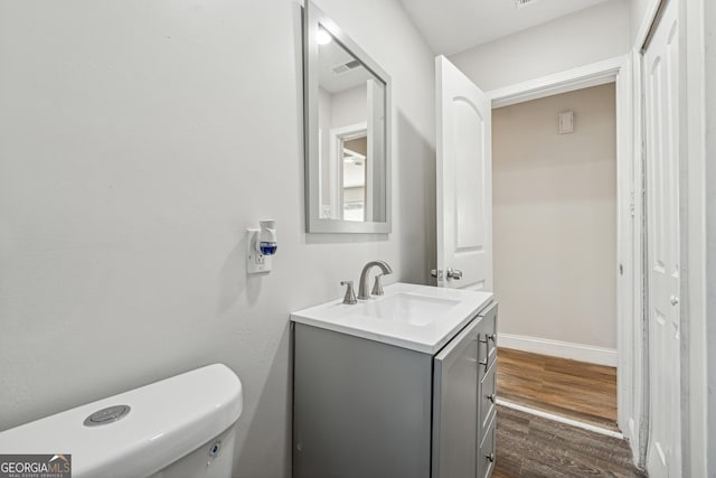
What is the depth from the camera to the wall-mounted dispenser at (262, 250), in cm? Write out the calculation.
Edges: (263, 220), (262, 274)
True size across the view ≈ 16.2 cm
Size in the image = sqrt((263 - 262)^2 + (274 - 220)^2) = 54 px
Focal length ≈ 300 px
Distance = focal length * true size / size in the image = 300 * 16.2 / 54 = 90.0 cm
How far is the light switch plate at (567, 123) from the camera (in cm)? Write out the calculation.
Edges: (566, 110), (566, 133)
True size across the view ≈ 20.1 cm
Size in the image = 133 - 110 = 23 px
Distance = focal length * true size / size in the image = 300 * 20.1 / 23 = 262.2 cm
